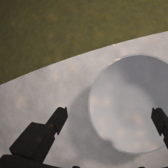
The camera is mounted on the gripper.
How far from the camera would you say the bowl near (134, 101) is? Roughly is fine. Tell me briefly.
About 193 mm from the camera.
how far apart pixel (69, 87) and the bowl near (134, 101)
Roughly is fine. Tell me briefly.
approx 120 mm
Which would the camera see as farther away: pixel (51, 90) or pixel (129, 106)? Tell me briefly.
It's pixel (51, 90).
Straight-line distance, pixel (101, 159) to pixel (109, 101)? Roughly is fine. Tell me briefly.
approx 114 mm
